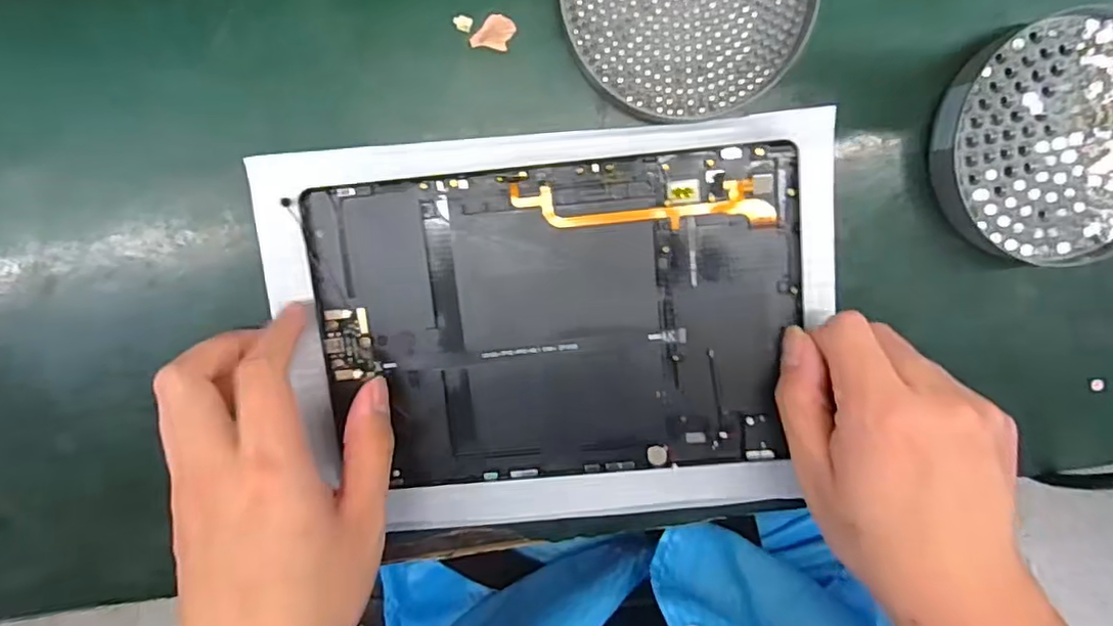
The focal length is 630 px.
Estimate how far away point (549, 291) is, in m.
0.31
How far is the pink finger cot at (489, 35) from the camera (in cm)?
29.6
